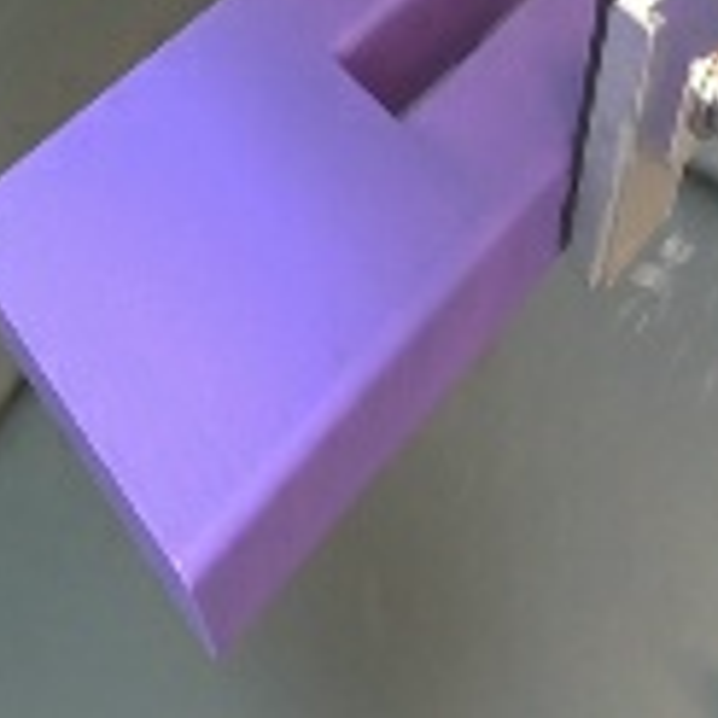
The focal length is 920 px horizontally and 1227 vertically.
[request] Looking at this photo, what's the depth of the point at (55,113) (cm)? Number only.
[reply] 32.5
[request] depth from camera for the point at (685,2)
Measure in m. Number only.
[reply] 0.108
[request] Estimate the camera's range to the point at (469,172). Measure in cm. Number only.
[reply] 12.8
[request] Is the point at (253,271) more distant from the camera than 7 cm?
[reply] yes
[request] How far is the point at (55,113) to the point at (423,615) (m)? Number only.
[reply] 0.182
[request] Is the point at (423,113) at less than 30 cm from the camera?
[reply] yes
